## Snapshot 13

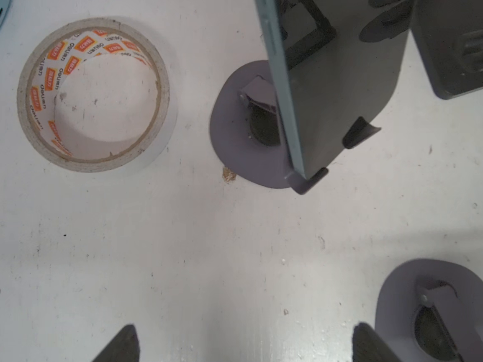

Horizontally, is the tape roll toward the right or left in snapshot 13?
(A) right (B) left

B

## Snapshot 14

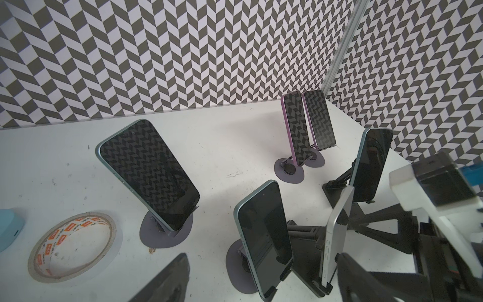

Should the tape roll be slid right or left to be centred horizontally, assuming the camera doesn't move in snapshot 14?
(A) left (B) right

B

